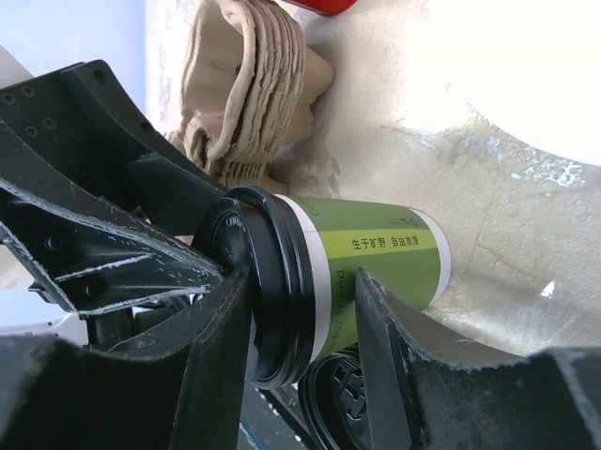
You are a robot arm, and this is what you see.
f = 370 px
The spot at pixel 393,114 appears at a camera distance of 22.8cm.
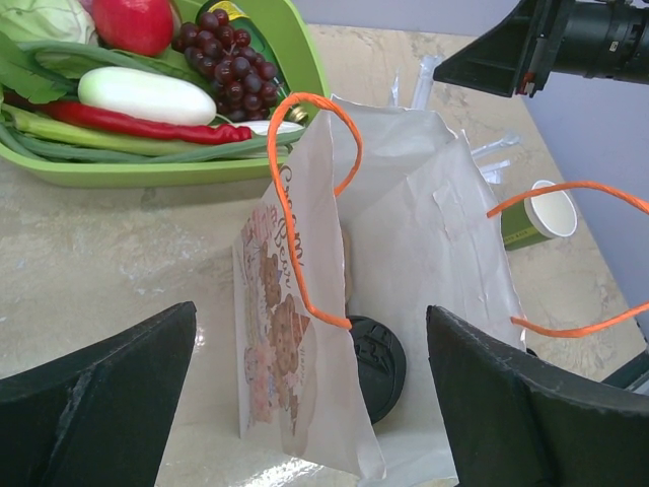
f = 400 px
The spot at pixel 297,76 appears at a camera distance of 52.7cm.
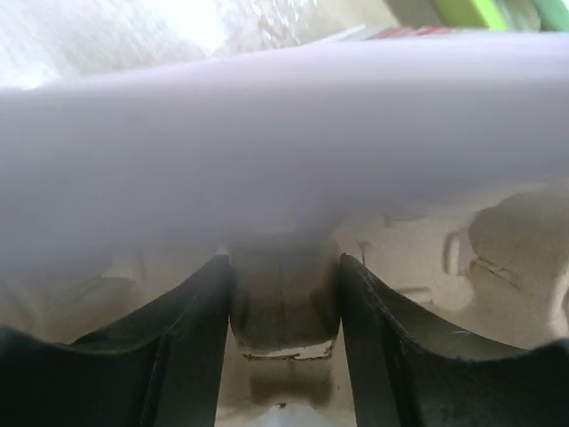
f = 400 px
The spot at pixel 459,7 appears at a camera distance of 23.3cm.
